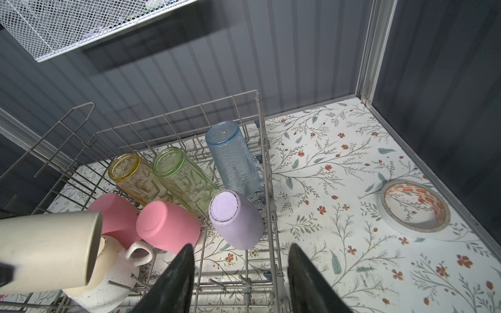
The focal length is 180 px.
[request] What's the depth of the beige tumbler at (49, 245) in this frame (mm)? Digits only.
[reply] 173
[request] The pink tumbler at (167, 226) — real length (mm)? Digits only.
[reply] 115
